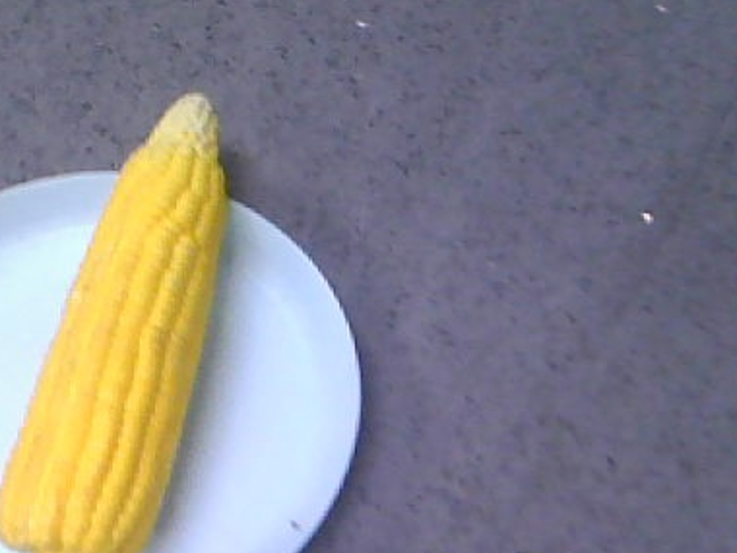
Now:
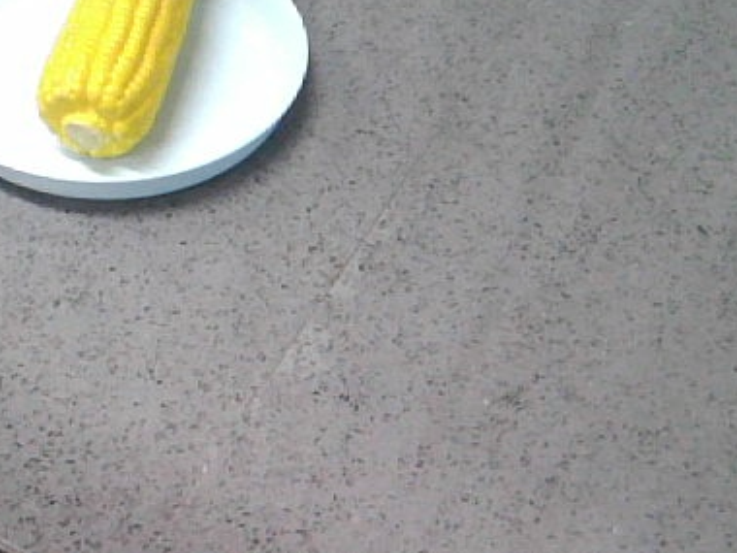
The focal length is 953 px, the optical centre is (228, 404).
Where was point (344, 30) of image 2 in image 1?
[409, 308]
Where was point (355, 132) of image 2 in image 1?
[422, 493]
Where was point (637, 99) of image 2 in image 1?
out of view
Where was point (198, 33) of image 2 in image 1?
[215, 330]
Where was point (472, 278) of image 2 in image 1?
out of view
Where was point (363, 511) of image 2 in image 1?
out of view
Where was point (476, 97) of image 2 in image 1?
[584, 422]
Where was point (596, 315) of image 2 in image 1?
out of view
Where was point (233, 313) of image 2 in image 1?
out of view
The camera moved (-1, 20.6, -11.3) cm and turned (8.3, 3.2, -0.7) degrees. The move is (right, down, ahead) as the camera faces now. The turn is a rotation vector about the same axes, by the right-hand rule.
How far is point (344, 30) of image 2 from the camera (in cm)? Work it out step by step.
Match in image 1: (409, 308)
Lens distortion: small
With the camera's turn undone = (409, 308) rotated by (-8.3, -3.2, 0.7) degrees = (354, 449)
Shift in y = 449 − 30 = 419 px
Pixels from centre = 449 − 404 = 45 px
Depth = (focal length × move down − pixels from centre × move ahead) / shift = (953 × 20.6 − 45 × (-11.3)) / 419 = (19631.8 − (-508.5)) / 419 = 20140.3 / 419 = 48.1 cm
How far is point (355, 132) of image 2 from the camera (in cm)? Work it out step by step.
Match in image 1: (422, 493)
Lens distortion: small
With the camera's turn undone = (422, 493) rotated by (-8.3, -3.2, 0.7) degrees = (369, 636)
Shift in y = 636 − 132 = 504 px
Pixels from centre = 636 − 404 = 232 px
Depth = (focal length × move down − pixels from centre × move ahead) / shift = (953 × 20.6 − 232 × (-11.3)) / 504 = (19631.8 − (-2621.6)) / 504 = 22253.4 / 504 = 44.2 cm
